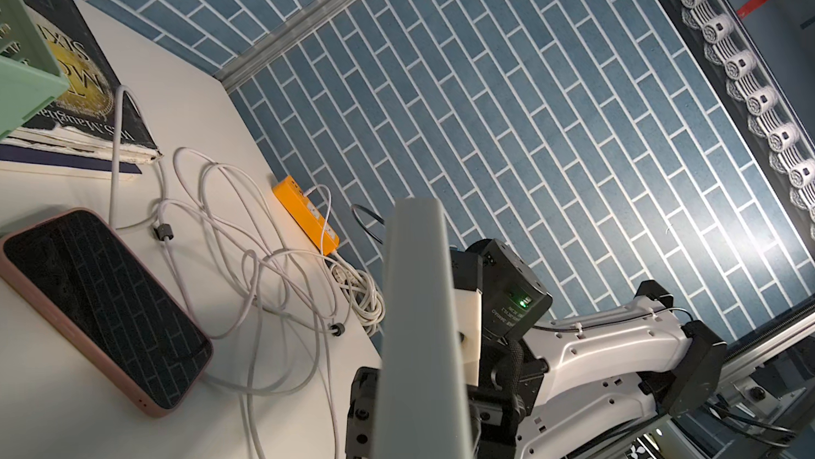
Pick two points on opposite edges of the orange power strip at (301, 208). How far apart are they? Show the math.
True span ~ 15.3 cm
Edges: (280, 181), (334, 250)
Span in pixels = sqrt((334 - 280)**2 + (250 - 181)**2) = 88 px
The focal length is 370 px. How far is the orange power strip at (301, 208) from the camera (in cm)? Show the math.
Depth = focal length * true span / span in pixels = 370 * 15.3 / 88 = 64.3 cm
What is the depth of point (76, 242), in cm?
25.7
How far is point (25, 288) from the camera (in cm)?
22.0
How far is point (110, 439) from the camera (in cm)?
22.3
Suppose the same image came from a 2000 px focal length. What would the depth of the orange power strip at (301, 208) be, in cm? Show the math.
Depth = focal length * true span / span in pixels = 2000 * 15.3 / 88 = 347.7 cm
